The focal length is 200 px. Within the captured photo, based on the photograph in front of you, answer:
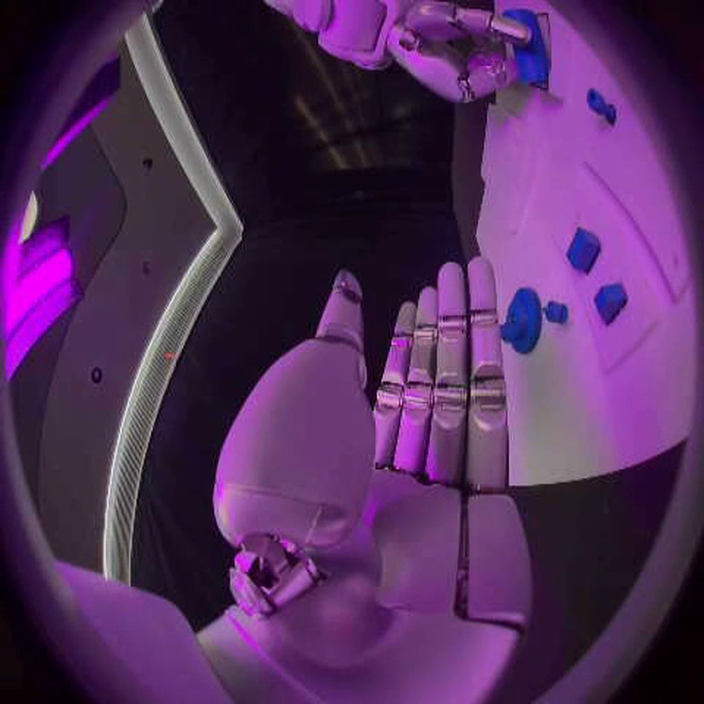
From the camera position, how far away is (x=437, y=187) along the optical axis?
905 millimetres

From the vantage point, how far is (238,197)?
143.2 cm

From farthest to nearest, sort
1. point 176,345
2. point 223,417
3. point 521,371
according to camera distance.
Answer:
point 176,345 > point 223,417 > point 521,371

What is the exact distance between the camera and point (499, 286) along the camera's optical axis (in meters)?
0.25

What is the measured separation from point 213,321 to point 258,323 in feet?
1.62

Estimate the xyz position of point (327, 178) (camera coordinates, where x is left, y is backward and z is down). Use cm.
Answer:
(16.8, -111.4, -91.7)

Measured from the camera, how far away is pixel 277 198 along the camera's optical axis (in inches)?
52.46

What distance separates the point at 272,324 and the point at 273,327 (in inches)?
0.87

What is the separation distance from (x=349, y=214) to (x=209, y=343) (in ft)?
3.72

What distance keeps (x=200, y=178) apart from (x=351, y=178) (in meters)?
1.49

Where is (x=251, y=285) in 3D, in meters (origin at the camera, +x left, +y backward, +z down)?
(0.668, -1.178, -0.352)

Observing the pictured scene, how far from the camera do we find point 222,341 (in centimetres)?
107.3

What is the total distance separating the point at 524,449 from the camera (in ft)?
0.55

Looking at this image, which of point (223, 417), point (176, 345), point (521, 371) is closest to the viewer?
point (521, 371)

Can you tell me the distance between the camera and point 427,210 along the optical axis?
96.1cm

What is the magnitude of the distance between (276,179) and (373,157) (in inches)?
30.34

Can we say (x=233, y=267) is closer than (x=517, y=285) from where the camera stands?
No

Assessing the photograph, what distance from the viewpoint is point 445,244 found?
844 millimetres

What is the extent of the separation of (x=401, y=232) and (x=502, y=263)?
81.2 centimetres

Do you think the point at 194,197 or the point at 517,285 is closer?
the point at 517,285

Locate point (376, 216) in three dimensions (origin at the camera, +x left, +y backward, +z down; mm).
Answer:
(-132, -1054, -635)

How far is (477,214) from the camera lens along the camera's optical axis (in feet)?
1.05

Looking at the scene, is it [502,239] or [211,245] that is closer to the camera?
[502,239]
